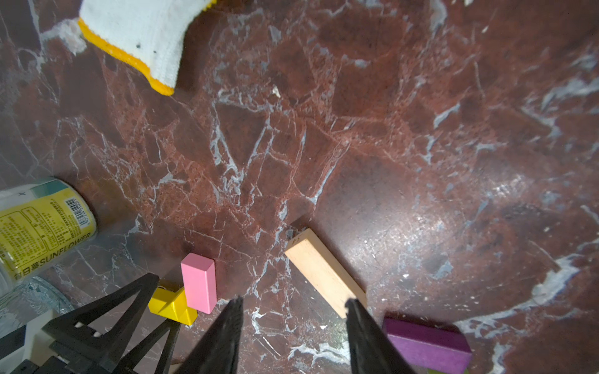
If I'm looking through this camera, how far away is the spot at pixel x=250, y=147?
15.6 centimeters from the camera.
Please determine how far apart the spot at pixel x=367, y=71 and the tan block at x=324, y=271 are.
About 13.2 centimeters, straight-line.
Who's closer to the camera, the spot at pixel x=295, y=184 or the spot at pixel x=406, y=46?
The spot at pixel x=406, y=46 is nearer the lens.
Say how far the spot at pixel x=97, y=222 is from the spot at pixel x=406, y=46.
Approximately 33.4 centimeters.
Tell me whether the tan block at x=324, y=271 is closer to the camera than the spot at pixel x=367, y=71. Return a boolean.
False
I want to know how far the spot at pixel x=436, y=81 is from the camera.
11.3 centimeters, roughly.
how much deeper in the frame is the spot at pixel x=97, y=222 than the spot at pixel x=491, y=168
12.3 centimeters farther.
